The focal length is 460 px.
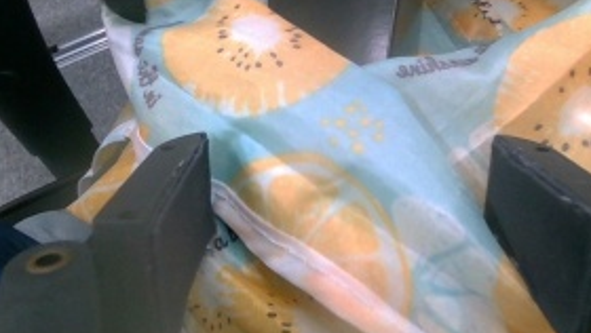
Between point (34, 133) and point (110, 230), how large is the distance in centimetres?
41.9

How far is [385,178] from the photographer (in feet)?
0.275

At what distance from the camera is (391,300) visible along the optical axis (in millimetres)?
80

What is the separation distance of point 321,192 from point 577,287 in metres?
0.043

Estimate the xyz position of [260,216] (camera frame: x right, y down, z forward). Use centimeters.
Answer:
(-0.6, 0.9, 8.8)

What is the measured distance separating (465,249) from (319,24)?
0.330ft

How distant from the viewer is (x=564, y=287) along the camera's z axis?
7.2 centimetres

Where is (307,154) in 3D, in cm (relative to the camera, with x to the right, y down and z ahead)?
(0.2, -0.2, 8.7)

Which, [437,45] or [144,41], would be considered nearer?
[144,41]

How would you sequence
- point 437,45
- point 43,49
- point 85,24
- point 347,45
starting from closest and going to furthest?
point 347,45
point 437,45
point 43,49
point 85,24

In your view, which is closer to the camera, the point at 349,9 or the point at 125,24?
the point at 125,24

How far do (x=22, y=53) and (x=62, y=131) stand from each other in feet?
0.312

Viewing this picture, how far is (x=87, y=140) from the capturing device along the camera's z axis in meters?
0.463

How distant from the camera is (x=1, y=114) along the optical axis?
40.3 centimetres

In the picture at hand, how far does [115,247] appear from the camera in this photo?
0.064 meters

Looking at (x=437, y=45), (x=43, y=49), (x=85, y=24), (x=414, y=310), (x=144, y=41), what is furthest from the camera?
(x=85, y=24)

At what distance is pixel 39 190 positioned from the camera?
433mm

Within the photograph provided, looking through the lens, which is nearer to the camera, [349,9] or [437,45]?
[349,9]

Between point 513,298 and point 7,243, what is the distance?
285 millimetres

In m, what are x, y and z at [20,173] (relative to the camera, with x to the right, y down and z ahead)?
(-0.682, 0.017, 1.154)

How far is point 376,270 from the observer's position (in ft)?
0.265

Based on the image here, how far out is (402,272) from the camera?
0.081 meters
